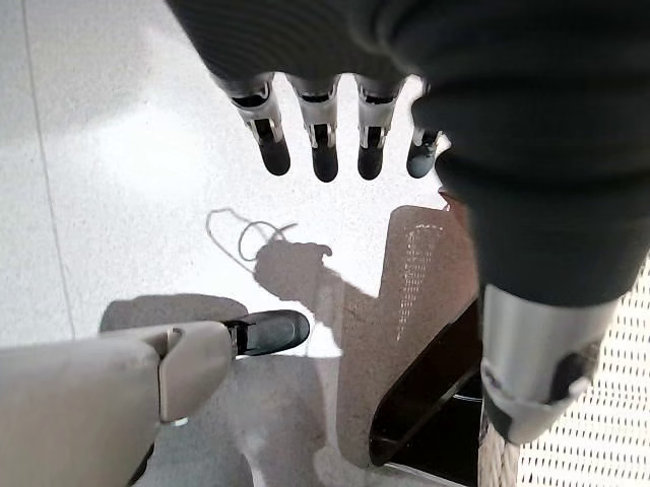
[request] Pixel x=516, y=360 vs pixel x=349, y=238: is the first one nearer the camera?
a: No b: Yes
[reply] b
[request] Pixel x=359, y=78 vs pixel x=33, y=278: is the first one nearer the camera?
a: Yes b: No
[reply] a
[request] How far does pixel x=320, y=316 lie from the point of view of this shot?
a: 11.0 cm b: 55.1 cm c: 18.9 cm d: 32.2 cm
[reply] b
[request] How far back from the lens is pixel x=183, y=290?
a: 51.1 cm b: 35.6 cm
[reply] a
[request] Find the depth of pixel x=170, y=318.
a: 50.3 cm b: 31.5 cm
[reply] a
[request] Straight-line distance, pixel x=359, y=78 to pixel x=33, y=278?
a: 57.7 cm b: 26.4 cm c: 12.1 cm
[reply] a
